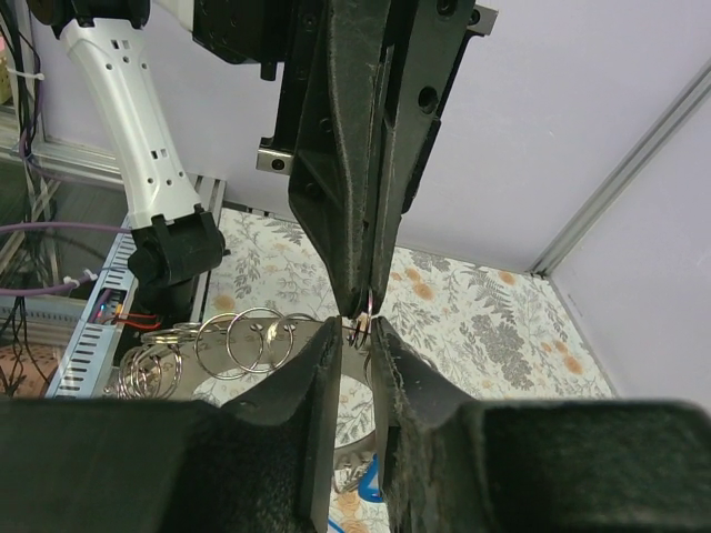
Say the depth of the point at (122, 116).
0.413 meters
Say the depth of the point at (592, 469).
0.031 meters
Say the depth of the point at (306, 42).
0.163 meters
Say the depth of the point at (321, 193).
0.185 meters
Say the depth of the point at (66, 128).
0.681 meters
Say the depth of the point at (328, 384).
0.097 meters
